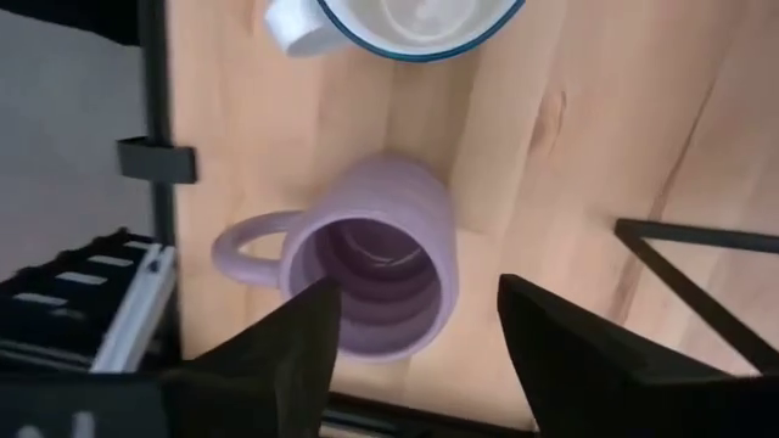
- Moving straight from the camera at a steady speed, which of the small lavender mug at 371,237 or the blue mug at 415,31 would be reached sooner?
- the blue mug
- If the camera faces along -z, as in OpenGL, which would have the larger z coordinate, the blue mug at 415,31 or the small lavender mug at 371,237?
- the blue mug
